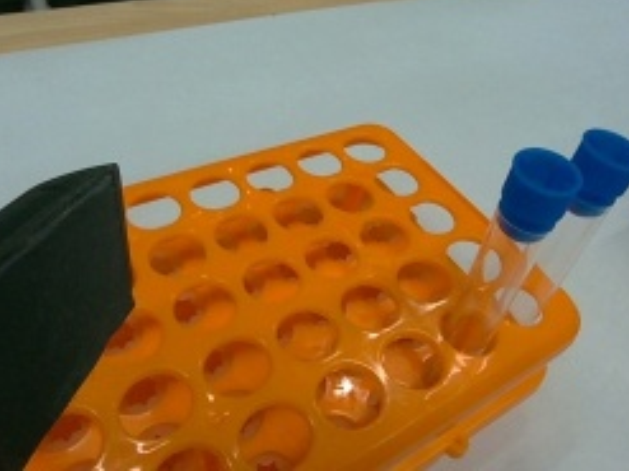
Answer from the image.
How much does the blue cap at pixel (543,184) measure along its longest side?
It's 0.023 m long.

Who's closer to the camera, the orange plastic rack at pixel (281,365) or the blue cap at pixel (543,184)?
Pretty sure it's the blue cap.

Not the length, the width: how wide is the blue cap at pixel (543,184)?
Approximately 0.015 m.

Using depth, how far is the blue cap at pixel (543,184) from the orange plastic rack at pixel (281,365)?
Straight line: 0.086 m.

